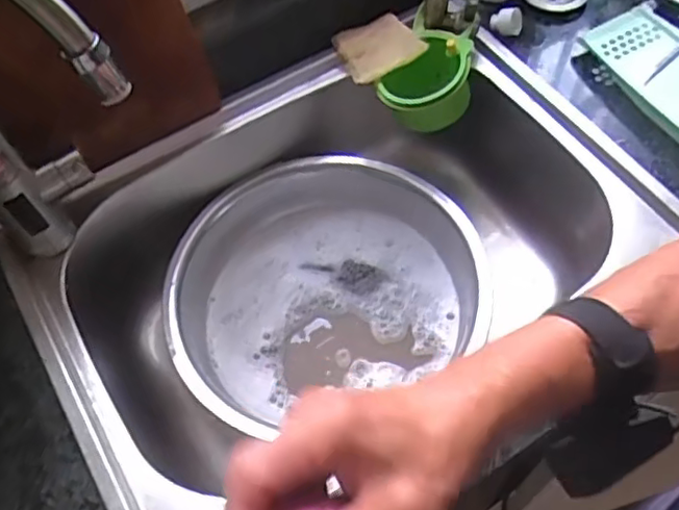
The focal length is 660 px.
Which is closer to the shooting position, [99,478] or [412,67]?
[99,478]

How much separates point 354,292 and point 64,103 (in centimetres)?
36.8

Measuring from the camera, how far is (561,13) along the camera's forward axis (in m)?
0.791

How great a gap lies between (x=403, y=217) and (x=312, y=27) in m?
0.242

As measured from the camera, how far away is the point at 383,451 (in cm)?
28.4

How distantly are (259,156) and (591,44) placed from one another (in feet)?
1.581

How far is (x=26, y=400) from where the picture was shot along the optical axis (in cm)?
59.3

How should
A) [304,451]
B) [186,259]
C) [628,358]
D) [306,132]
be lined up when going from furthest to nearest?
[306,132] → [186,259] → [628,358] → [304,451]

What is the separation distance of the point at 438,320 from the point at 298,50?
359mm

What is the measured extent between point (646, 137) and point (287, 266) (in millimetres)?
425

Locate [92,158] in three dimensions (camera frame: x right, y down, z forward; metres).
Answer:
(-0.253, -0.099, 0.691)

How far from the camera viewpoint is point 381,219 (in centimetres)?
81.6

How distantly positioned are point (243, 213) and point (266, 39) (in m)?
0.204

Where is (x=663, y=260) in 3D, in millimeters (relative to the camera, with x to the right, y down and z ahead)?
(180, 3, 361)

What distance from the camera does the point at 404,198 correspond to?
2.609 feet

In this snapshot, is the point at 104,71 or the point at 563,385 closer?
the point at 563,385

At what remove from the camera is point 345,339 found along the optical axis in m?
0.766

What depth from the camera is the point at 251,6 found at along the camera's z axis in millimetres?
720

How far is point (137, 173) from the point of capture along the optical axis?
72.9cm

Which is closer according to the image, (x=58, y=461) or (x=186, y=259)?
(x=58, y=461)

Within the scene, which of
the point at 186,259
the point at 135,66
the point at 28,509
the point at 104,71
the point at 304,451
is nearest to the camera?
the point at 304,451

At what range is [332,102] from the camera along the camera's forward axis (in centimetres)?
85.2

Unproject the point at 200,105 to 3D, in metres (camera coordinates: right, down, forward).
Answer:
(-0.146, -0.158, 0.706)
